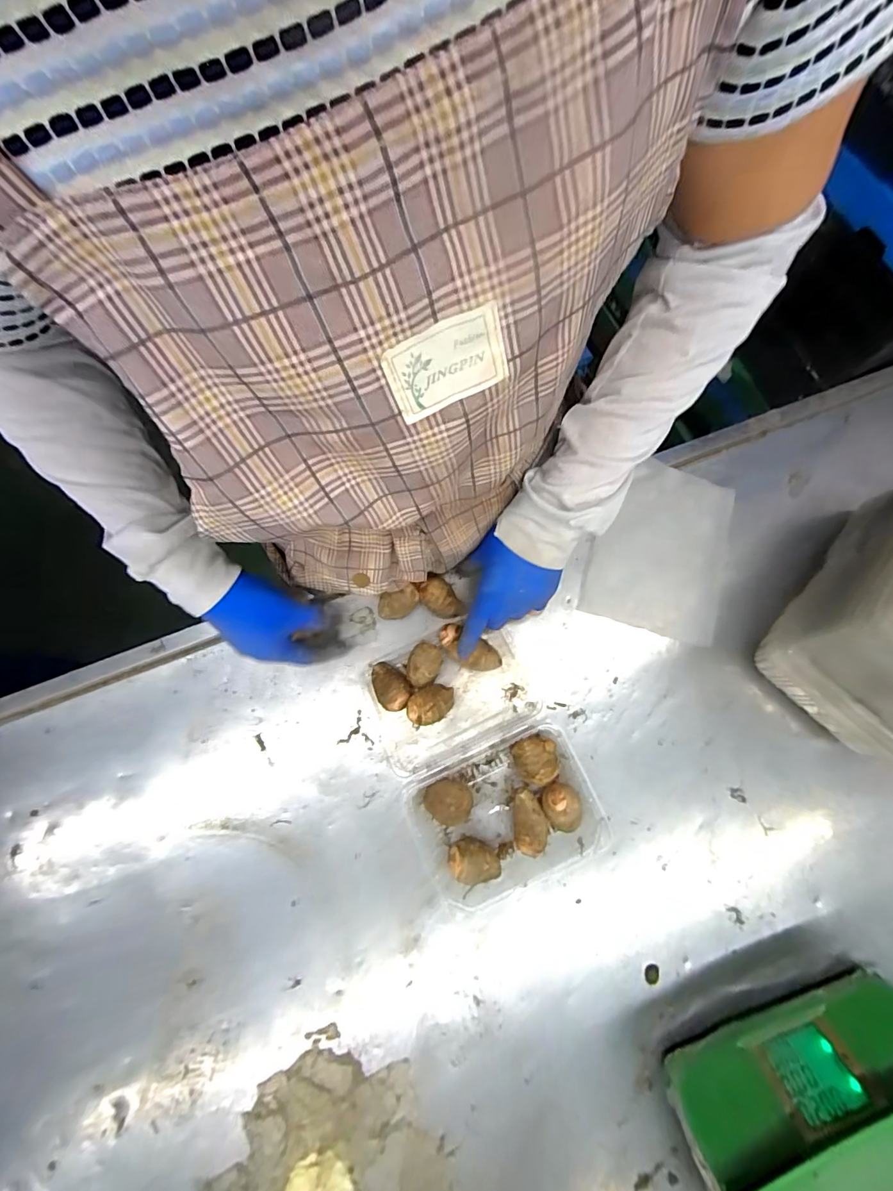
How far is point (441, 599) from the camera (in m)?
0.48
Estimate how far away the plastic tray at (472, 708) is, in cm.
47.7
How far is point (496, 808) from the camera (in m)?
0.43
